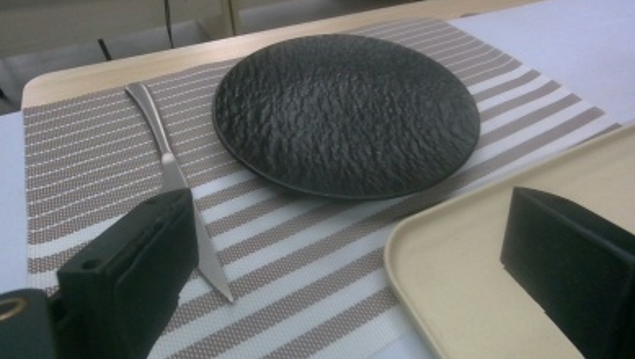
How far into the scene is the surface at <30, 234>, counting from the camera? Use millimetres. 216 millimetres.
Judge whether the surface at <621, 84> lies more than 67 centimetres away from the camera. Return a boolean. False
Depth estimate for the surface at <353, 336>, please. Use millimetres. 184 millimetres.
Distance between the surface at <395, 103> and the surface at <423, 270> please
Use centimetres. 14.8 centimetres.
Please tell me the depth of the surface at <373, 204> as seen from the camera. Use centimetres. 24.2 centimetres.
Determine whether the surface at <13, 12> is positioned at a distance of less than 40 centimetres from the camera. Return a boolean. False
